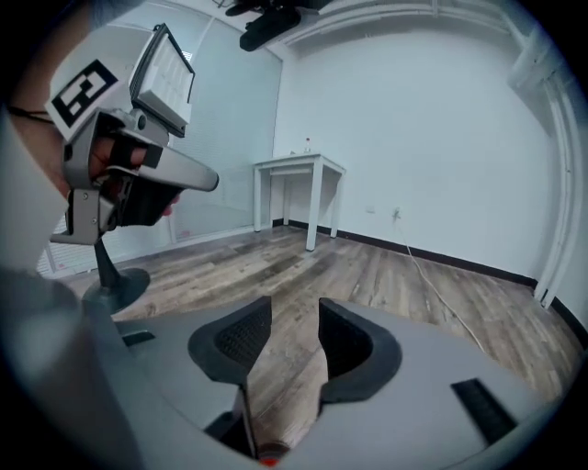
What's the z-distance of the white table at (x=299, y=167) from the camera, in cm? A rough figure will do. The white table at (x=299, y=167) sits about 115 cm away.
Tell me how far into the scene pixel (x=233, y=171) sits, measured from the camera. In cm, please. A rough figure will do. The camera is 129 cm from pixel (x=233, y=171).
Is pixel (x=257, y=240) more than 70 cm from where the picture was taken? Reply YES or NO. YES
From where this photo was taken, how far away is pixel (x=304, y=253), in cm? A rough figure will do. That's 109 cm.
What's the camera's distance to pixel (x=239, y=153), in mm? Somewhere near 1278 mm.
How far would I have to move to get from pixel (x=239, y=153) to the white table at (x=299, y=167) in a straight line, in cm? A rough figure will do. roughly 68 cm
